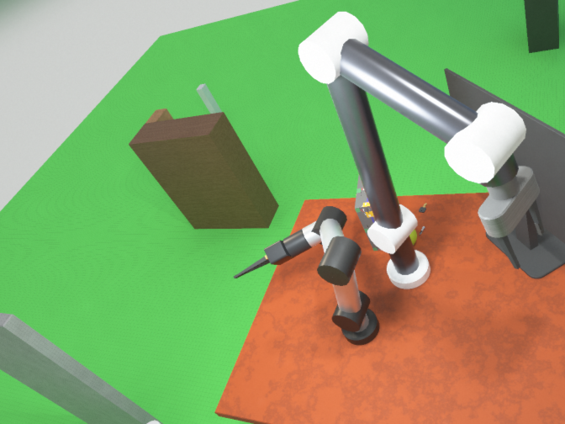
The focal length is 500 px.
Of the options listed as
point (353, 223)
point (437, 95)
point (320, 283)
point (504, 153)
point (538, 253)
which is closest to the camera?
point (504, 153)

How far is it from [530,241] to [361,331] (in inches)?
19.97

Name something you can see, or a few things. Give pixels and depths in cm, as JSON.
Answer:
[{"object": "monitor", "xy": [564, 198], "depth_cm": 106.9}]

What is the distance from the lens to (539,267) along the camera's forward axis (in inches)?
49.95

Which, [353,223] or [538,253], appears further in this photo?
[353,223]

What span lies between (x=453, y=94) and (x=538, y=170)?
319 millimetres

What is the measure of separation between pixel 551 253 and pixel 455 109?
2.253ft

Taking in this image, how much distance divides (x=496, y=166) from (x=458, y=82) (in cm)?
53.9

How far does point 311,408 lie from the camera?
1278 mm

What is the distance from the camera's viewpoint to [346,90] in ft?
3.21

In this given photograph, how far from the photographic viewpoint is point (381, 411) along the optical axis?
1.20 metres

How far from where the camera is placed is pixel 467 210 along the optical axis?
1.51 m

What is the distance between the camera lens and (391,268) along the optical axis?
1.43 m

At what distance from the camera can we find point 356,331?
1.33 m

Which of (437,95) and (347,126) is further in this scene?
(347,126)

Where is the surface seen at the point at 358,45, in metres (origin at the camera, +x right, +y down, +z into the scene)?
(0.139, -0.301, 0.902)

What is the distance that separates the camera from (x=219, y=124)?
290.3 cm

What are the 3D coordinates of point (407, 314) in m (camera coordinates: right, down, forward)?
(0.342, 0.279, 1.350)
